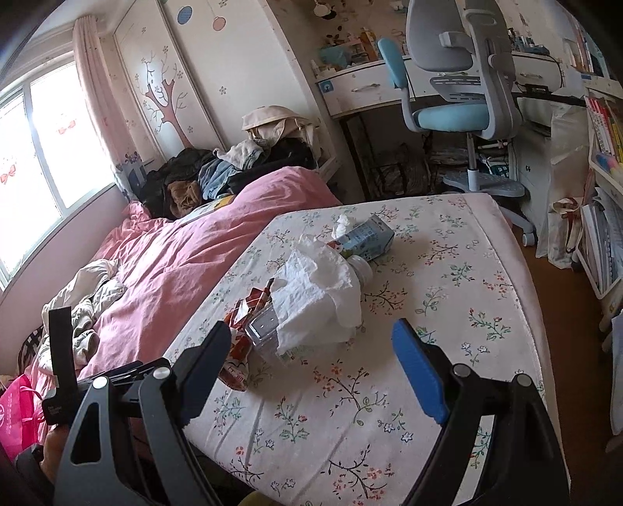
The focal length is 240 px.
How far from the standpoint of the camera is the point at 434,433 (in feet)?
0.43

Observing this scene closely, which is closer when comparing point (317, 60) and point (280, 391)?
point (280, 391)

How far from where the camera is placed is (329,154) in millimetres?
1032

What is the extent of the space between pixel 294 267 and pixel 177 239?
548 mm

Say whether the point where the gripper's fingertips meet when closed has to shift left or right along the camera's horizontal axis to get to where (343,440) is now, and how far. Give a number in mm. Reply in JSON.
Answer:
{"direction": "right", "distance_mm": 26}

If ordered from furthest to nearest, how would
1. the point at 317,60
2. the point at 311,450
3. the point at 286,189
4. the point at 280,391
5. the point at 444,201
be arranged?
the point at 317,60, the point at 286,189, the point at 444,201, the point at 280,391, the point at 311,450

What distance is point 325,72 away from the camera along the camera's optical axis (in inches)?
33.81

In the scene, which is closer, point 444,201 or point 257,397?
point 257,397

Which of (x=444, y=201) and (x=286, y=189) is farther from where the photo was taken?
(x=286, y=189)

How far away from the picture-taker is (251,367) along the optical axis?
10.20 inches

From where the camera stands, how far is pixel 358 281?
0.813 feet

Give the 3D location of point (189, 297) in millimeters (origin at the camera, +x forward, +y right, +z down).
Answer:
(416, -235, 69)

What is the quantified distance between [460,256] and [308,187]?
525 mm

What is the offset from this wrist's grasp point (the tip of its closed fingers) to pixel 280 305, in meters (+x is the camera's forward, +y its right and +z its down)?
(0.113, -0.032, 0.008)

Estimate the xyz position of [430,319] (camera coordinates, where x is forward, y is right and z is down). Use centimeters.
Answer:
(22.3, 12.4, 6.0)

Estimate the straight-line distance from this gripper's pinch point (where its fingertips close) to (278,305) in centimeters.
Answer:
12.0

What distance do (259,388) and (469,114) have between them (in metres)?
0.78

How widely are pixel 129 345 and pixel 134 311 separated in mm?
95

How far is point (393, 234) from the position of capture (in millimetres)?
318

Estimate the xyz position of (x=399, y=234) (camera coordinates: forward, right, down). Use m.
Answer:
(0.357, 0.138, -0.042)

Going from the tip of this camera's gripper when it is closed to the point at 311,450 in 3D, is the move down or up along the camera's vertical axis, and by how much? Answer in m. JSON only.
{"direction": "down", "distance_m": 0.124}

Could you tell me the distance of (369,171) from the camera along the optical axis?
4.233ft

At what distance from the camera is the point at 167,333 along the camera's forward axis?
36.1 centimetres

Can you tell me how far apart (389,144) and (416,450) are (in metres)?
1.62

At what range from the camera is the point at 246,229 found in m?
0.55

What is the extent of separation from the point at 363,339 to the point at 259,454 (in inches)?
6.29

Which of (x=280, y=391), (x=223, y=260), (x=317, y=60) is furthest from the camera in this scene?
(x=317, y=60)
